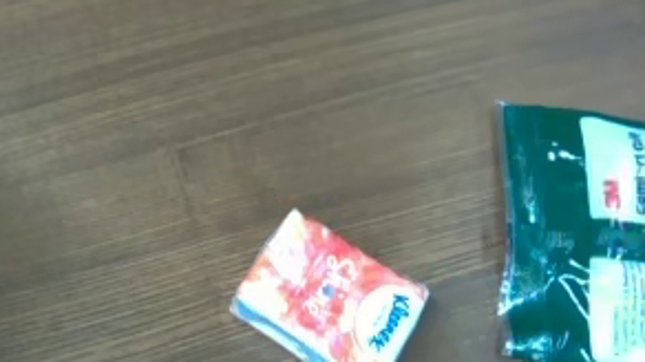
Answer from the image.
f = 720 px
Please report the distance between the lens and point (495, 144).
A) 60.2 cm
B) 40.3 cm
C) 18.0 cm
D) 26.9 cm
B)
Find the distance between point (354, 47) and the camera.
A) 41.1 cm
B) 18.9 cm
A)
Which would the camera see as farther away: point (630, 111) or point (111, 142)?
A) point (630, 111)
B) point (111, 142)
A)
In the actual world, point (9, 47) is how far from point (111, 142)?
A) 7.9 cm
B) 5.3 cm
A)
